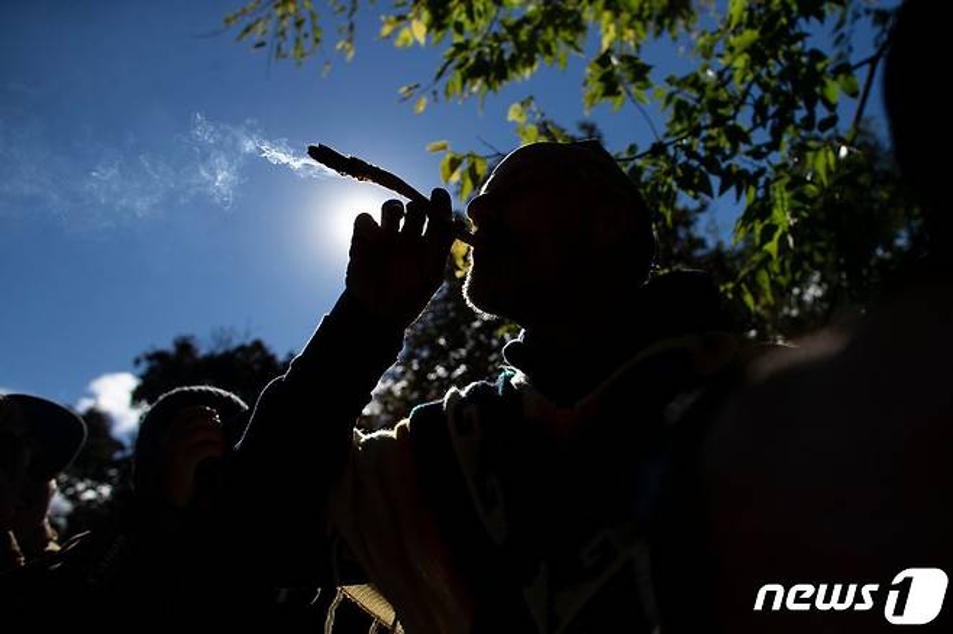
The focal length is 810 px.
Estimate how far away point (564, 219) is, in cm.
88.7
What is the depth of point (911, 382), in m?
0.36
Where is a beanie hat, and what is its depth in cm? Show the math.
Position in the image: (177, 404)
Endpoints: (136, 440), (239, 398)
Span in the image = sqrt((239 - 136)^2 + (440 - 398)^2) = 111 px
True span: about 20.0 cm
Distance = focal length * true span / span in the image = 810 * 20.0 / 111 = 145.9 cm
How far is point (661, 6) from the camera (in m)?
1.97
